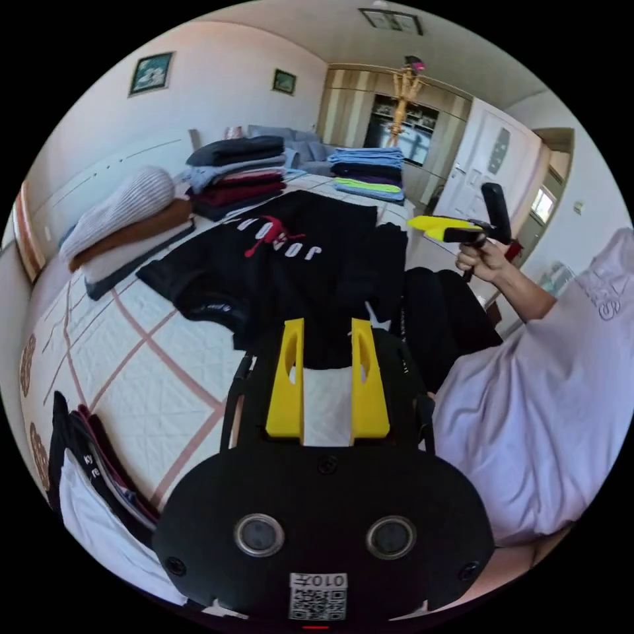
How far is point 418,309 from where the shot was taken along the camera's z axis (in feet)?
1.647

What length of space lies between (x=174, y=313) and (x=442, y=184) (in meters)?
4.970

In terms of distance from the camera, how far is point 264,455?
49 millimetres

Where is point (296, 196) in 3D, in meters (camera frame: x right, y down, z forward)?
(-0.099, -0.571, 0.715)

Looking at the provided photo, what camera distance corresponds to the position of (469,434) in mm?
200

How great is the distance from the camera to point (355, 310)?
367mm

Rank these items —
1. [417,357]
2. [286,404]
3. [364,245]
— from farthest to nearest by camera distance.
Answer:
[364,245], [417,357], [286,404]

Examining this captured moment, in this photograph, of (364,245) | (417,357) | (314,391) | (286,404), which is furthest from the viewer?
(364,245)

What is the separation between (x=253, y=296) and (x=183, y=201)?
473 mm

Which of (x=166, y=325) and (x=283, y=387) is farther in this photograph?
(x=166, y=325)

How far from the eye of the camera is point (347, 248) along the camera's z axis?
501 millimetres

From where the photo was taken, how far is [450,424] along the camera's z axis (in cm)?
23.7

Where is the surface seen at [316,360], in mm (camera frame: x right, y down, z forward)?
(-4, 57, 283)

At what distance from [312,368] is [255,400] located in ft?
0.689

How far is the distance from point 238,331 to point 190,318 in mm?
110

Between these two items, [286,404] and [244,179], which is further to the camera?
[244,179]

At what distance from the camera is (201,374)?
247 millimetres

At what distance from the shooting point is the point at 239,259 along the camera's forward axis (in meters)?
0.384

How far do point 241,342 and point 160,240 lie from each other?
480mm

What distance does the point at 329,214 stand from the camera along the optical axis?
64.2 centimetres

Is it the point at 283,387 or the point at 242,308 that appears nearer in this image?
the point at 283,387

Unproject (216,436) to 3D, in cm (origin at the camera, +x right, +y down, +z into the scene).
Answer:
(-13.5, 14.8, 19.7)

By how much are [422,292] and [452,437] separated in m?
0.436
